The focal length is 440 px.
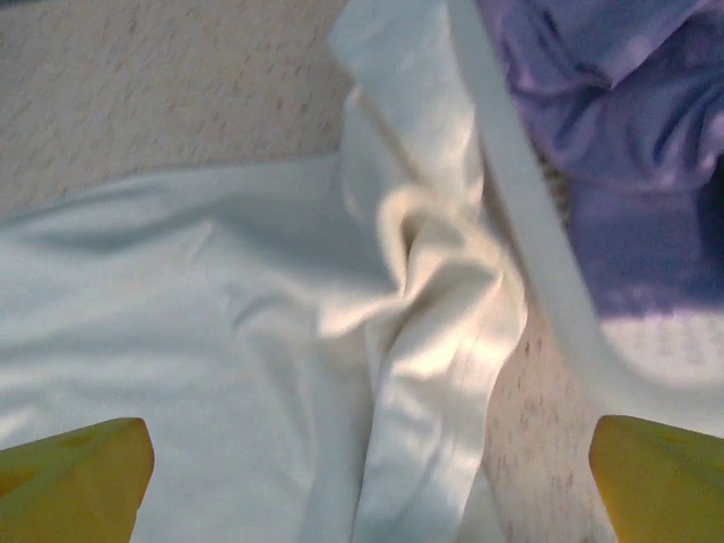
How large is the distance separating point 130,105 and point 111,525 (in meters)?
0.243

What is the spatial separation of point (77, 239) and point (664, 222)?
297 millimetres

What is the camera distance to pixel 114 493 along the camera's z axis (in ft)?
0.269

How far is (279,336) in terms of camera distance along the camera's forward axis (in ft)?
0.737

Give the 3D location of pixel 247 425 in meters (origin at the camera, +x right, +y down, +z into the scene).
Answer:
(-0.057, 0.073, 0.215)

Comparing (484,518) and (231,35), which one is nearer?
(484,518)

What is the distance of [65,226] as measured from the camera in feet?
0.782

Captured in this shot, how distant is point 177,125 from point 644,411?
0.844 ft

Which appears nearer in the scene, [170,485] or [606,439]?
[606,439]

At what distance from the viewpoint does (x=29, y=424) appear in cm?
21.6

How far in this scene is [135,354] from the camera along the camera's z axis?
22.3 cm

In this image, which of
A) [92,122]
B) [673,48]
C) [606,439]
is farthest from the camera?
[92,122]

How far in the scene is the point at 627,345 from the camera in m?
0.222

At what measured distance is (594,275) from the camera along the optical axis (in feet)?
0.667

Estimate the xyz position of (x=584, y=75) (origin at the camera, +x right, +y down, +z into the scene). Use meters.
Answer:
(0.107, -0.098, 0.213)

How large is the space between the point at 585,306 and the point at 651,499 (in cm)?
5.8

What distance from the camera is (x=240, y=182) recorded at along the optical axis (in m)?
0.243
